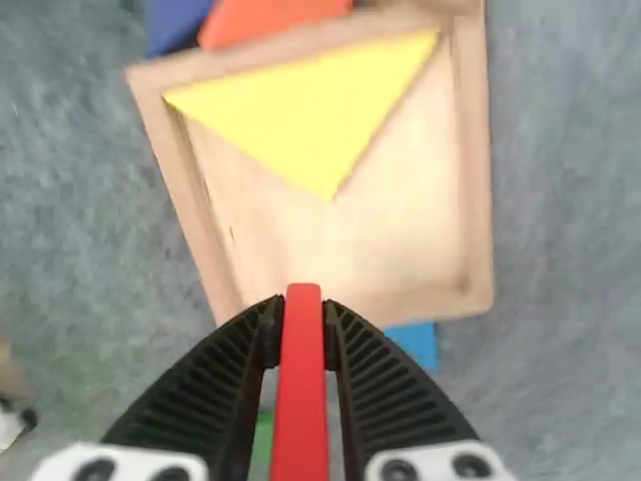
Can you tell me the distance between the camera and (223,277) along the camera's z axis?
197 mm

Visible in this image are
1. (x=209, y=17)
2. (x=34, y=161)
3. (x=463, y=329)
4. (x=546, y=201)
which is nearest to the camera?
(x=209, y=17)

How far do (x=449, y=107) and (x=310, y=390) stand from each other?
0.415 feet

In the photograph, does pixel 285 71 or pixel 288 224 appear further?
pixel 288 224

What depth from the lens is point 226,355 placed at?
0.332 ft

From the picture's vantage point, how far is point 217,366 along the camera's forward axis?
0.098m

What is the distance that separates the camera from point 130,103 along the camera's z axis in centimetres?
16.9

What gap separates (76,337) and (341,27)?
0.179 m

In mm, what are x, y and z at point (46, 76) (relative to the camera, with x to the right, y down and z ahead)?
(-96, -57, 163)

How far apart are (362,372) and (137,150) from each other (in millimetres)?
128

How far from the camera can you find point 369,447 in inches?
3.11

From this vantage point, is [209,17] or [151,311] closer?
[209,17]

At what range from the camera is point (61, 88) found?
0.165m

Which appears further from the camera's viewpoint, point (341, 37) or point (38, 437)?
point (38, 437)

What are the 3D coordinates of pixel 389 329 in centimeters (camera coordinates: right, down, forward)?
(3.5, 4.5, 21.9)

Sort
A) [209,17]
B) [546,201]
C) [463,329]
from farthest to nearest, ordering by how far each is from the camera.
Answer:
[463,329] → [546,201] → [209,17]

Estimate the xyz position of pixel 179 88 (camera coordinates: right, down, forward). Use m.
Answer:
(-0.050, -0.053, 0.165)

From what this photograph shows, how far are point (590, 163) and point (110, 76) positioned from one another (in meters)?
0.197

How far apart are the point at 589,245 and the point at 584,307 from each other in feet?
0.117

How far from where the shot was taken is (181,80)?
163 mm

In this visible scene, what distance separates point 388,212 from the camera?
0.195 metres

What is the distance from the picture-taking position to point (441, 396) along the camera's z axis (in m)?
0.091

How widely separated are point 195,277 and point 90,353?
2.63 inches
